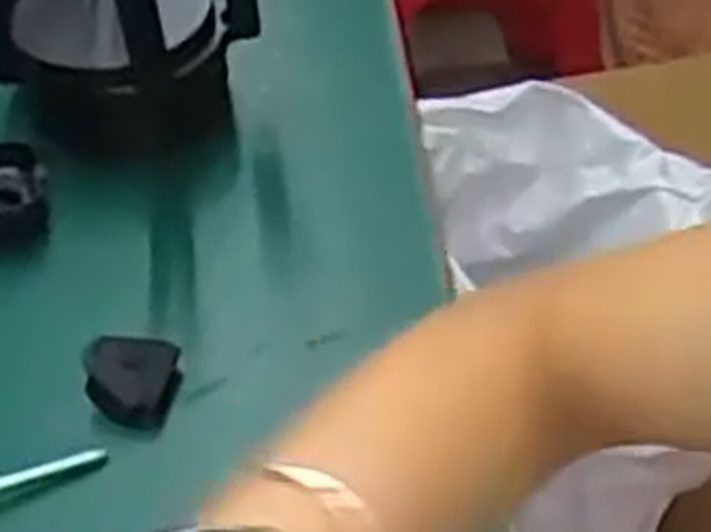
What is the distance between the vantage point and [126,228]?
661 millimetres

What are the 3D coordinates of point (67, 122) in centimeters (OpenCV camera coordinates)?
(-13.7, -7.0, 66.2)

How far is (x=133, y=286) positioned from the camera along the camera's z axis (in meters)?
0.642

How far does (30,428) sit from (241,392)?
0.089 m

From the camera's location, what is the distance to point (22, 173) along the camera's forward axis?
2.197 ft

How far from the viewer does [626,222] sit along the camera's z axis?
106.2cm

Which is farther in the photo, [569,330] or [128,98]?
[128,98]

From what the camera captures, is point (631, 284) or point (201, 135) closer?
point (631, 284)

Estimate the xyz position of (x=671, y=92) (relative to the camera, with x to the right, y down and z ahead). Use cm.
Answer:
(30.2, -16.5, 125.6)

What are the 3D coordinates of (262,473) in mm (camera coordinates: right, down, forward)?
(-24, 55, 371)

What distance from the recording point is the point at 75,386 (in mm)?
603

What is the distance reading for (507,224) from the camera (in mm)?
1153

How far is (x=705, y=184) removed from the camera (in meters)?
0.997

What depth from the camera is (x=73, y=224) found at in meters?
0.656

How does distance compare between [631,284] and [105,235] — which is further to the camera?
[105,235]

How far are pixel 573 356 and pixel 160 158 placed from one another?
0.328 metres

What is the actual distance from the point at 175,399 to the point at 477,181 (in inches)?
22.61

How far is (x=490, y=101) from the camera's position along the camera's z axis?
105.2 cm

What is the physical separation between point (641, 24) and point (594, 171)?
30.40 inches

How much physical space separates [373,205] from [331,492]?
0.365m

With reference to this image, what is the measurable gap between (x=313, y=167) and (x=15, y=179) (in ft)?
0.483
